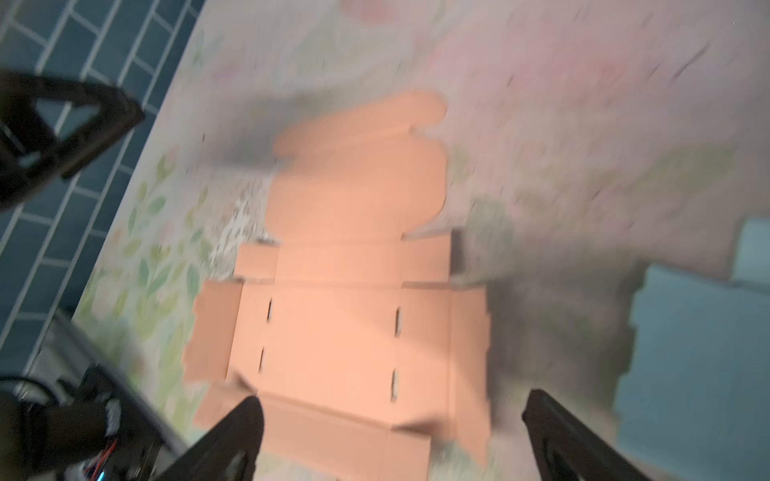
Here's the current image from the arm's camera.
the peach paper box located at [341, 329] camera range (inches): 9.6
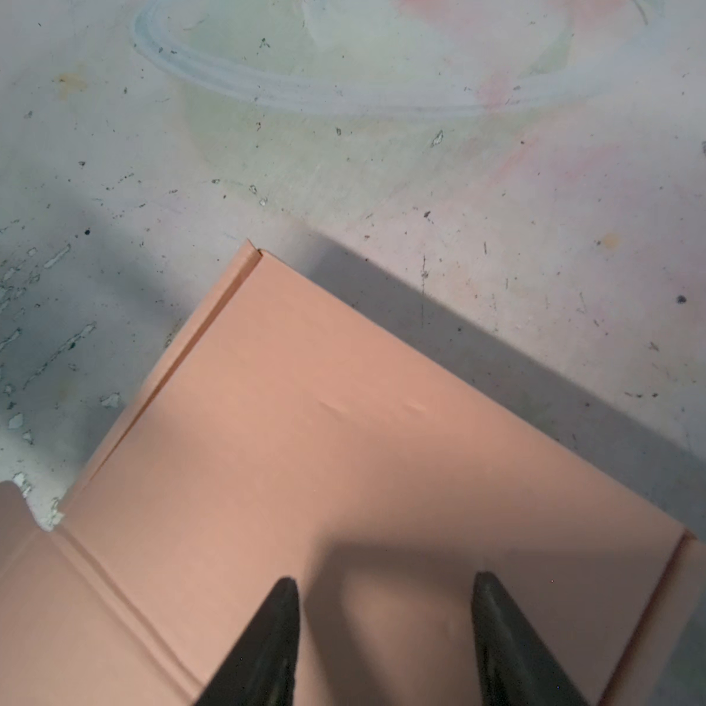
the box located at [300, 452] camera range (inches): 4.4
